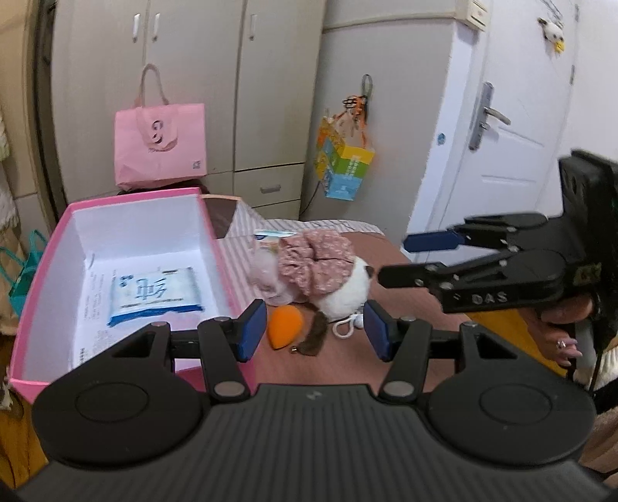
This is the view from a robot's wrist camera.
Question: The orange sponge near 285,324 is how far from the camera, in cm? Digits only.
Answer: 30.9

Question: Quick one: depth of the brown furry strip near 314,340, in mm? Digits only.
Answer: 331

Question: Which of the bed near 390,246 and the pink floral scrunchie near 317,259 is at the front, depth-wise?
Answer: pink floral scrunchie

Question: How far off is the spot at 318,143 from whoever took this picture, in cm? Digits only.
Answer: 106.6

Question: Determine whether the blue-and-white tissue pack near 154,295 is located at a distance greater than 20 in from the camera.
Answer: No.

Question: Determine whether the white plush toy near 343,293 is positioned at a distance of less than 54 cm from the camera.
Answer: Yes.

